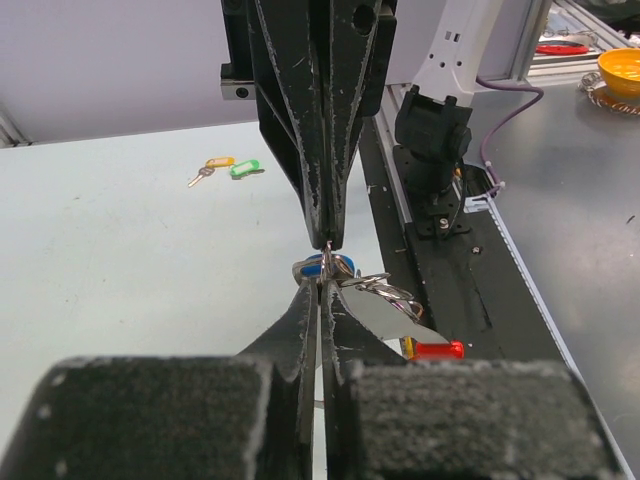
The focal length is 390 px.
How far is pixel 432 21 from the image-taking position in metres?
0.706

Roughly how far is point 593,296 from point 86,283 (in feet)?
2.044

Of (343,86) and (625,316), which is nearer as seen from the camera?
(343,86)

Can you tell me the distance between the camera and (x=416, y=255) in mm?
498

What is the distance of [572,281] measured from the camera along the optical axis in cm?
45.6

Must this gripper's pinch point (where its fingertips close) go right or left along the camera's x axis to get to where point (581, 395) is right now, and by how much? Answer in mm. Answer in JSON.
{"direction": "right", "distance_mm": 24}

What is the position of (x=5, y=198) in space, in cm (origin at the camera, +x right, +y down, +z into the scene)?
(-52.5, -7.4, 63.8)

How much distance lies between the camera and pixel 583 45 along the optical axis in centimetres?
84.0

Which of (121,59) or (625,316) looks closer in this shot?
(625,316)

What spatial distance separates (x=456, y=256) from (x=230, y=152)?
1.362 ft

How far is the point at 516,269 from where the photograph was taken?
47.0 cm

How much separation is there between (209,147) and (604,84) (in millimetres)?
721

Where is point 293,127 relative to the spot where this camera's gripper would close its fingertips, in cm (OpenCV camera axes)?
(-1.0, -6.2, 0.1)

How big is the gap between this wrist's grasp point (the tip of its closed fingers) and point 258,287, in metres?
0.347

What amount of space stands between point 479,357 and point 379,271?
151mm

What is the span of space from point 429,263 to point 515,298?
105mm

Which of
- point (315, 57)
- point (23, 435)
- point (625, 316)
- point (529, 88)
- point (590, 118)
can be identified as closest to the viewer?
point (23, 435)

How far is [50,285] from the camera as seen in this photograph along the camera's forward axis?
0.512 m

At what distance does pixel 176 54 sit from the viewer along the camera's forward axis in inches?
27.68

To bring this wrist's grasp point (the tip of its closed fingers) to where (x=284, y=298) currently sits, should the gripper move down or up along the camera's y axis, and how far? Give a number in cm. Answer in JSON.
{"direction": "down", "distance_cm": 4.9}

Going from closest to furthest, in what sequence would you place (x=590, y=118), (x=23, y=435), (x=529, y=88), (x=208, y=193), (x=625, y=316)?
(x=23, y=435)
(x=625, y=316)
(x=208, y=193)
(x=590, y=118)
(x=529, y=88)

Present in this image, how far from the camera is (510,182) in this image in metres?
0.577

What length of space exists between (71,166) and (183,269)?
357 mm

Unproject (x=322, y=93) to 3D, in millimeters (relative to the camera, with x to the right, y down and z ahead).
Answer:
(0, -56, 145)

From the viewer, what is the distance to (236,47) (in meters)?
0.178

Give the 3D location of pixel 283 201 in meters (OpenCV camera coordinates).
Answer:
(-0.060, -0.062, 0.585)

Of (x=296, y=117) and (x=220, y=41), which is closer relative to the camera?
(x=296, y=117)
